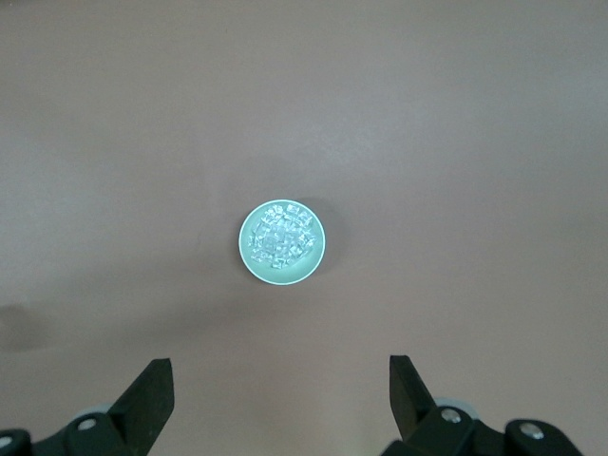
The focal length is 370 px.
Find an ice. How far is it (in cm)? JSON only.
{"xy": [282, 240], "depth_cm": 60.0}
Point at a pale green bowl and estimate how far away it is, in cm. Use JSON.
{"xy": [249, 265], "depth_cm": 58.4}
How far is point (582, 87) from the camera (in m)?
0.616
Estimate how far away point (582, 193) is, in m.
0.635
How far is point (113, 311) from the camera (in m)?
0.626
